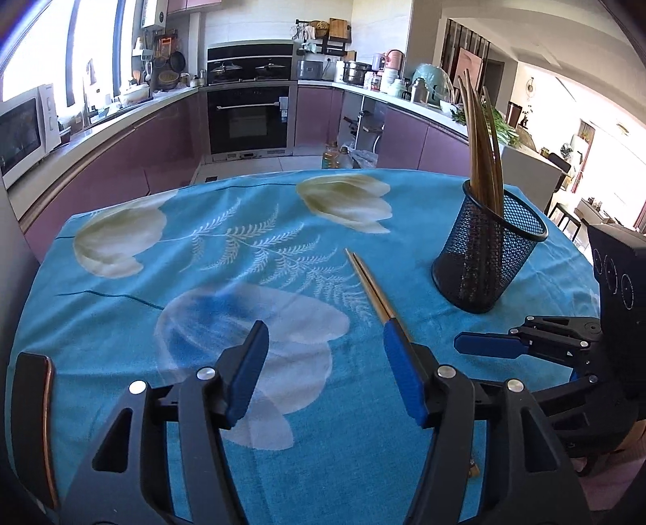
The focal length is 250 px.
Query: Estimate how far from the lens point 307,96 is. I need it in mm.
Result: 1922 mm or so.
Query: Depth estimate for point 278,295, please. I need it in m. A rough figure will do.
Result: The camera is 0.20 m from point 278,295.
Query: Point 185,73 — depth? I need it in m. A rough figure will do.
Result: 1.66 m.
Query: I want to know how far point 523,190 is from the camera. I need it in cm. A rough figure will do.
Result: Around 73 cm.
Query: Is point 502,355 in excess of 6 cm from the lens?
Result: Yep
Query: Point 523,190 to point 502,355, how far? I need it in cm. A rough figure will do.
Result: Approximately 95 cm.
